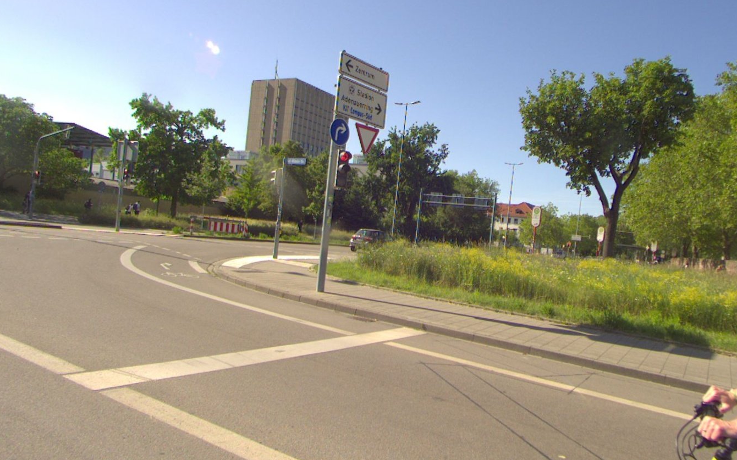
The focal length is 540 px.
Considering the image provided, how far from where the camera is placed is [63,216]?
4394cm

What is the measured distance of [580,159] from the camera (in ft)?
79.1

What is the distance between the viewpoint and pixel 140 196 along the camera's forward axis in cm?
5640

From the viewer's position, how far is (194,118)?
57.8m

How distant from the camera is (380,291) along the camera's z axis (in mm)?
13687

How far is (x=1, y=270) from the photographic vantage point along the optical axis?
1086cm

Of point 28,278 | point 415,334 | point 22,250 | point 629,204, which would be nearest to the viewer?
point 415,334

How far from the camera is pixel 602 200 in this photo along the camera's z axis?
26.4m

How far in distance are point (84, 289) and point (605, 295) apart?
11.0 m

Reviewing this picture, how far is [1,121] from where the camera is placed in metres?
40.3

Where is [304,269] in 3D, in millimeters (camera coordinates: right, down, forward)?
(-1983, 1200, 17223)

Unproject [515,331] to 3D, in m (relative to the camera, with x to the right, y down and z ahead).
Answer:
(2.74, 1.82, 9.97)

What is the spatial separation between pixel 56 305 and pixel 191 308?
193 centimetres

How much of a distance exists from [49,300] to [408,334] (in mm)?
5585

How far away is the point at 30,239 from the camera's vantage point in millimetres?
16889

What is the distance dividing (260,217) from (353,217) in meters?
13.2

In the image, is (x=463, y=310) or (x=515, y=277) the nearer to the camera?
(x=463, y=310)

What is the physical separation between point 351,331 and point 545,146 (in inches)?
791

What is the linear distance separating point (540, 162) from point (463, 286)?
1608 cm

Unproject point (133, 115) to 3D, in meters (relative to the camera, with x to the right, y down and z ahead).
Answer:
(-22.19, -10.44, 52.96)

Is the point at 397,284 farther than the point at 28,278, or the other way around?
the point at 397,284

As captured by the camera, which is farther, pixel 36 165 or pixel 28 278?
pixel 36 165

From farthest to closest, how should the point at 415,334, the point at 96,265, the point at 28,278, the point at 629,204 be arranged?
the point at 629,204, the point at 96,265, the point at 28,278, the point at 415,334
